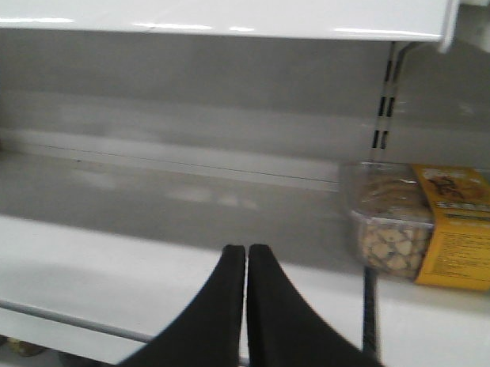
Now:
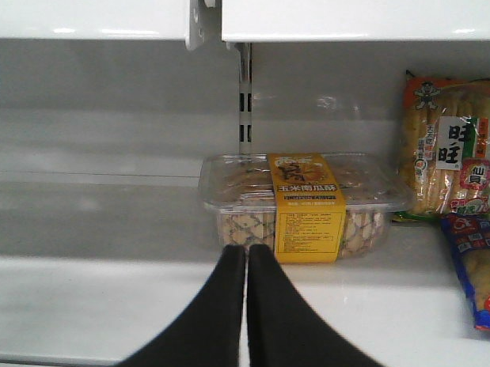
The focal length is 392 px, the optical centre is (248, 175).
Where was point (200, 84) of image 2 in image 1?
[339, 85]
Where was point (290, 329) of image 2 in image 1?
on the gripper
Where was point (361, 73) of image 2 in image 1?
out of view
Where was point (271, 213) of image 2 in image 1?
[423, 230]
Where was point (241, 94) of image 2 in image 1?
[383, 98]
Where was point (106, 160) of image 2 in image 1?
[233, 154]
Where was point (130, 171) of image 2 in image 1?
[254, 167]
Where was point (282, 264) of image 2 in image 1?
[426, 286]
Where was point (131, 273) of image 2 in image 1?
hidden
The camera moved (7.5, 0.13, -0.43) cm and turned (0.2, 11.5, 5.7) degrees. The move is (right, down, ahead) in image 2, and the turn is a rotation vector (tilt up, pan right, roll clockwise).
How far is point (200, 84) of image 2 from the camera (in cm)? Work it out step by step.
Same point in image 1: (339, 85)
Lens distortion: small
With the camera's turn undone = (339, 85) rotated by (-0.2, -11.5, -5.7) degrees = (250, 84)
Shift in x = 250 − 200 = 50 px
Pixels from centre = 250 − 248 = 2 px
Depth = (focal length × move right − pixels from centre × move ahead) / shift = (392 × 7.5 − 2 × (-0.43)) / 50 = (2940 − (-0.86)) / 50 = 2940.86 / 50 = 58.8 cm
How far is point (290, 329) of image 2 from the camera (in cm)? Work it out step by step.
Same point in image 1: it moves with the camera, so can't triangulate
Estimated depth ≈ 7.4 cm
